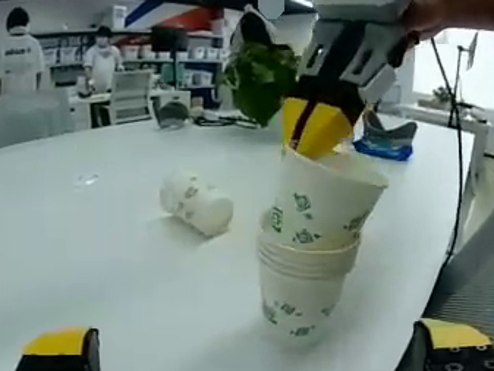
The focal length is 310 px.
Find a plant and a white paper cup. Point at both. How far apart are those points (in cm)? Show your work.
Plant: pixel (258, 74), depth ≈ 82.8 cm
White paper cup: pixel (327, 195), depth ≈ 17.0 cm
Difference in the image plane ≈ 31.5 cm
Depth difference = 82.8 - 17.0 = 65.8 cm
Total distance = sqrt(difference in the image plane^2 + depth difference^2) = sqrt(31.5^2 + 65.8^2) = 73.0 cm
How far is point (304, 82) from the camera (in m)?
0.230
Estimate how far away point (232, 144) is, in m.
0.883
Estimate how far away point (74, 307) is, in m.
0.243
